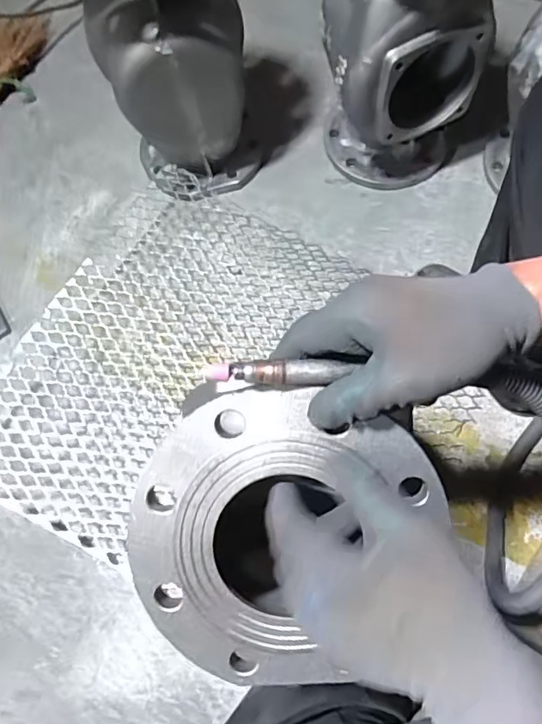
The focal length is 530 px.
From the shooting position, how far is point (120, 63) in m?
0.712

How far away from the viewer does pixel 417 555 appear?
10.58 inches

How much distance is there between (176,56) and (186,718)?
0.818 m

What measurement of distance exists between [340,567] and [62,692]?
58.4cm

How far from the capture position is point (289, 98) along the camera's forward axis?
1.006m

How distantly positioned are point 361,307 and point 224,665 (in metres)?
0.265

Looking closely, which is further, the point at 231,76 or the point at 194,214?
the point at 194,214

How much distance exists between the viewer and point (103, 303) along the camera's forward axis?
812 millimetres

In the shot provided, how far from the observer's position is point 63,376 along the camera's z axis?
776 millimetres

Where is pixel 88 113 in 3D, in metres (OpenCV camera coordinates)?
(-0.322, -0.445, 1.005)

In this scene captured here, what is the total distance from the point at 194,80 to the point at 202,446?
55.8cm

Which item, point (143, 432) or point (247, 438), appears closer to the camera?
point (247, 438)

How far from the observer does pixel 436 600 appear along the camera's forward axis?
0.256 metres

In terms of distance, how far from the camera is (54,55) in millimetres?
1091

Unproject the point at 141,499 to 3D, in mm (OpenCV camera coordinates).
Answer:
(-85, 92, 356)

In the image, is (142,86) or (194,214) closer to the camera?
(142,86)

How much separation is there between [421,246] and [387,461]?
1.980 feet

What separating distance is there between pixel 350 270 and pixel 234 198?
0.759 ft

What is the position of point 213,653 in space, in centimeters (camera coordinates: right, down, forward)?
(-3.9, 20.5, 36.5)

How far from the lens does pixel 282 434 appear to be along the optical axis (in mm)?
341

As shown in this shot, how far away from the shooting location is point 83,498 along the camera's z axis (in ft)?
2.384

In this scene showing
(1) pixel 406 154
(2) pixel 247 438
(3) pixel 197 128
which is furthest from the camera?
(1) pixel 406 154

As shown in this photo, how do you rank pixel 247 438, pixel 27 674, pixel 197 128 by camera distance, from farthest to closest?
pixel 197 128 > pixel 27 674 > pixel 247 438
